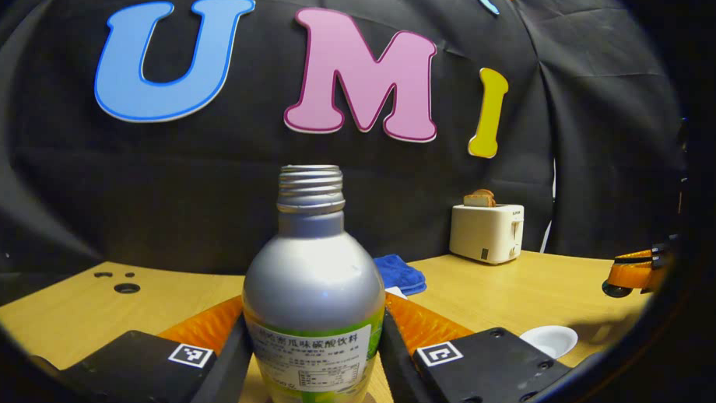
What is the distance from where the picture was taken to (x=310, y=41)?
38.2 cm

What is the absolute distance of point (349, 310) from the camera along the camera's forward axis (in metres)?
0.08

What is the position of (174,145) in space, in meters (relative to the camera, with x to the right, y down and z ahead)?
(-0.316, -0.106, 0.336)

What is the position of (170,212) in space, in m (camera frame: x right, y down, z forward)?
(-0.344, 0.035, 0.366)

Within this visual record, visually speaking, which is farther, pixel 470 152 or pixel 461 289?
pixel 470 152

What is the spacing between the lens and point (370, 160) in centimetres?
51.0

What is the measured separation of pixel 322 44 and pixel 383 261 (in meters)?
0.55

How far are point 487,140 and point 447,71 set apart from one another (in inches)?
10.12

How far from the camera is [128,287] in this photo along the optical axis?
28.8 centimetres

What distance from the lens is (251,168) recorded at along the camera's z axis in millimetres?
411

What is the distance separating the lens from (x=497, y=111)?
2.156 ft

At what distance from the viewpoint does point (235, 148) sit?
38.8cm

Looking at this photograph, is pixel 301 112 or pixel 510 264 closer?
pixel 301 112

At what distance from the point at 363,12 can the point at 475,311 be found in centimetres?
71.9

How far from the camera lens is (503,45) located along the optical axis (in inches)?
24.49

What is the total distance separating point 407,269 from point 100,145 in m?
0.69

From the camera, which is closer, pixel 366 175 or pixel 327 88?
pixel 327 88
